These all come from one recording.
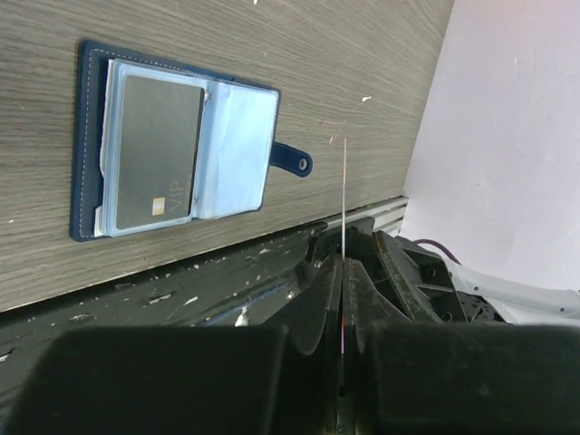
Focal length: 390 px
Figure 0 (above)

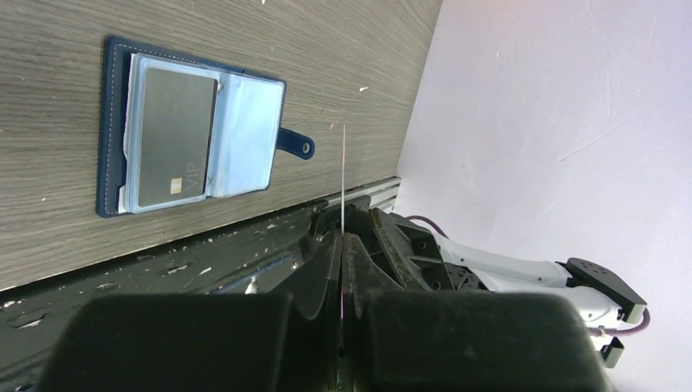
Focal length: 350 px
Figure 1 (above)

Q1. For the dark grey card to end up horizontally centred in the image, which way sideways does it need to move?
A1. right

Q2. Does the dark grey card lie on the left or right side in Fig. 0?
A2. left

